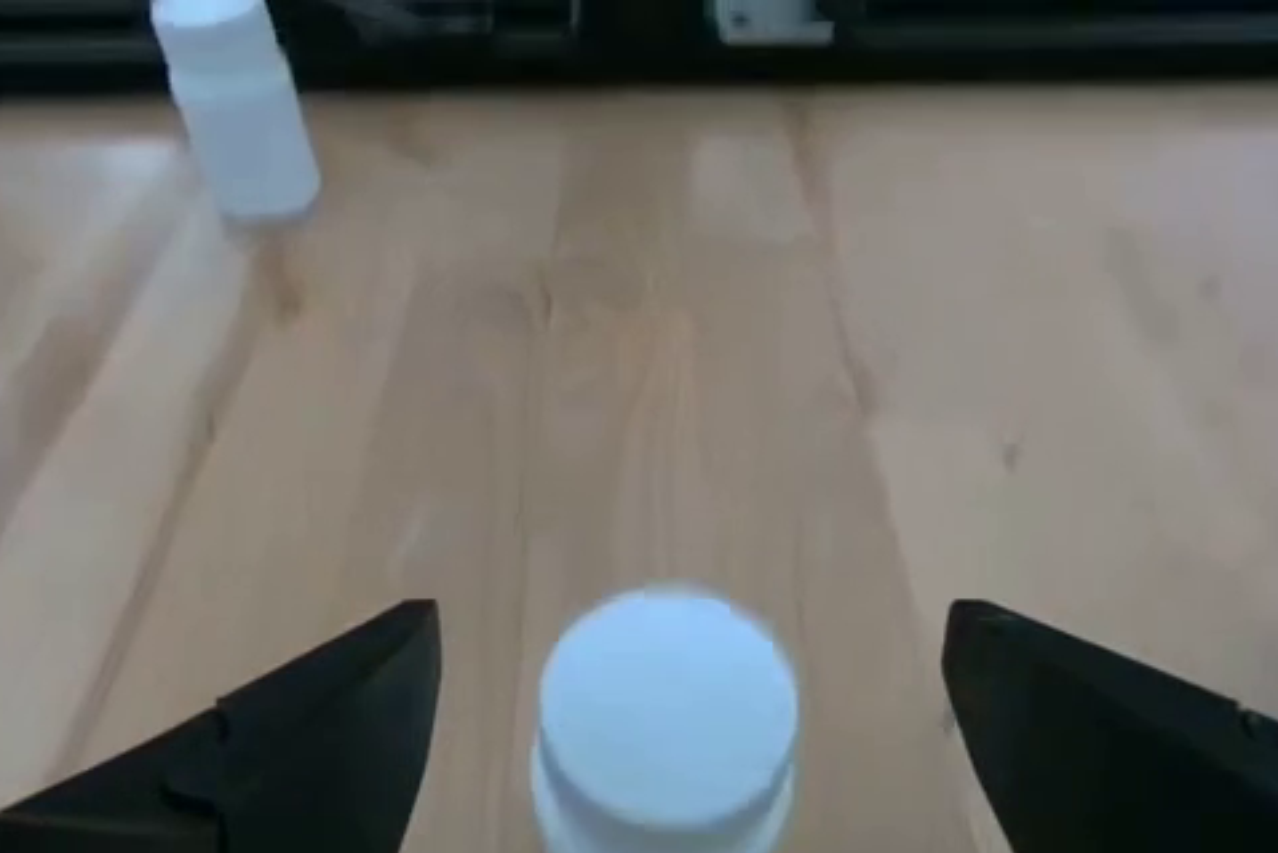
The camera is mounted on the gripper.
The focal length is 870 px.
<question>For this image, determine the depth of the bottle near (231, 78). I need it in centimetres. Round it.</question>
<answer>28 centimetres</answer>
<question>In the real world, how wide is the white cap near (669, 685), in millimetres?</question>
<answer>34 millimetres</answer>
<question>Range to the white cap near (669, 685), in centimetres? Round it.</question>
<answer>12 centimetres</answer>
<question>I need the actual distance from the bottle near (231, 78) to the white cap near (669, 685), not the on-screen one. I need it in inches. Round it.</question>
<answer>10 inches</answer>
